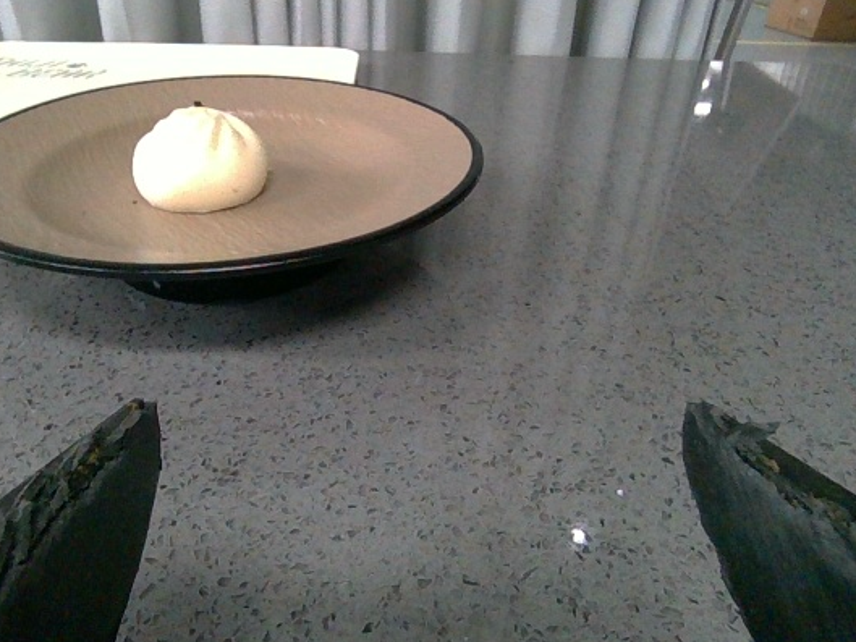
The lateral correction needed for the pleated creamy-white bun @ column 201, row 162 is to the left.
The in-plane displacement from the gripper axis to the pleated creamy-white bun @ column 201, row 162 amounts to 7.2 cm to the left and 2.3 cm down.
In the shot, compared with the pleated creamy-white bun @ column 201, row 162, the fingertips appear lower.
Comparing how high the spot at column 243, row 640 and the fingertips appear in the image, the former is lower.
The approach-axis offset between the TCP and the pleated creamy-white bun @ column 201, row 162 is 17.7 cm.
